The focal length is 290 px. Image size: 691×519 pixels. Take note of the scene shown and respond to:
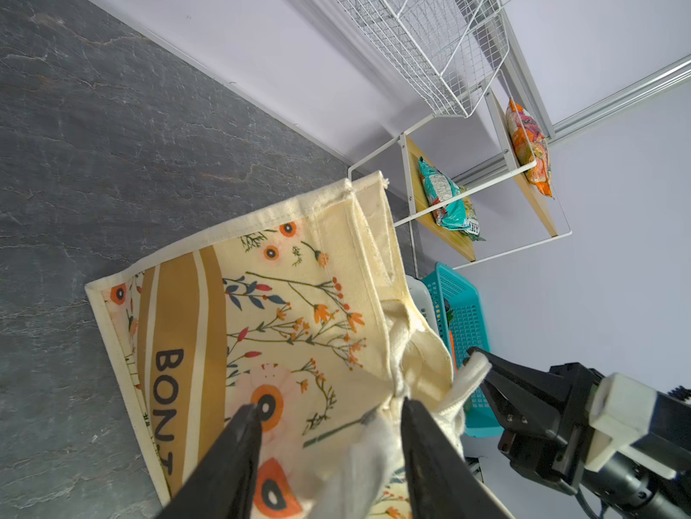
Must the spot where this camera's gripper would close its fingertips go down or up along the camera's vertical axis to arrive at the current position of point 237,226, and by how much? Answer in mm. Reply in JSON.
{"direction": "up", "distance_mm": 71}

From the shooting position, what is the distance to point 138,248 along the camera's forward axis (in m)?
0.334

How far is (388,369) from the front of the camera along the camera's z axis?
0.512 feet

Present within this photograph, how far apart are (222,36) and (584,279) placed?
36.14 inches

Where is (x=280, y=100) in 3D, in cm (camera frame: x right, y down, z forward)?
(-13.8, -31.0, 59.3)

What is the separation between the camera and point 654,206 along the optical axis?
0.688 m

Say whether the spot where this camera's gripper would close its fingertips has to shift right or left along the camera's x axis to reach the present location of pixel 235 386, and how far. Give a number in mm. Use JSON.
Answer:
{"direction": "left", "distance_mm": 66}

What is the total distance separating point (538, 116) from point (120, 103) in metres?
0.838

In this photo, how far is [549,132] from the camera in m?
0.775

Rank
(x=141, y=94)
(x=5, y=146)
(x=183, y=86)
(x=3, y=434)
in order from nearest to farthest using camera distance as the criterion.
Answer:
1. (x=3, y=434)
2. (x=5, y=146)
3. (x=141, y=94)
4. (x=183, y=86)

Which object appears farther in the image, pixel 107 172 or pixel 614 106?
pixel 614 106

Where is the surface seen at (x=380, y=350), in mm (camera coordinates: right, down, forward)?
(18, 46, 160)

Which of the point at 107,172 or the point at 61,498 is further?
the point at 107,172

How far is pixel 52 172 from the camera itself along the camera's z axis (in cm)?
29.1

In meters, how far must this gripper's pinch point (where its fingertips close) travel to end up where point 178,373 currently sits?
0.164

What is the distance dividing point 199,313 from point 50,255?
209mm

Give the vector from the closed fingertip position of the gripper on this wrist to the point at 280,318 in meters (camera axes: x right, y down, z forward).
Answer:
(-0.035, -0.015, 0.091)

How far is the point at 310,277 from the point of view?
18.1 centimetres

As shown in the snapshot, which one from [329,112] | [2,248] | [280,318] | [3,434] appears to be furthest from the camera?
[329,112]

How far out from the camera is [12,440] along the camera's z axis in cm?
22.4

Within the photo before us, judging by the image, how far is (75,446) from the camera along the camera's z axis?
9.89 inches

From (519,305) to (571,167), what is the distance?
359 mm

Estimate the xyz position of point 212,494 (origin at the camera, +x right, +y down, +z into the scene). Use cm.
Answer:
(-2.8, 4.6, 6.0)

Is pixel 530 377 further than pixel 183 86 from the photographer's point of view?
No

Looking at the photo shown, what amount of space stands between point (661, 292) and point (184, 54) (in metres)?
1.032

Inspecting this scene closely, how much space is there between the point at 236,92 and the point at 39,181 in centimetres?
35.0

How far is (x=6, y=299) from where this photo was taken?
0.242 m
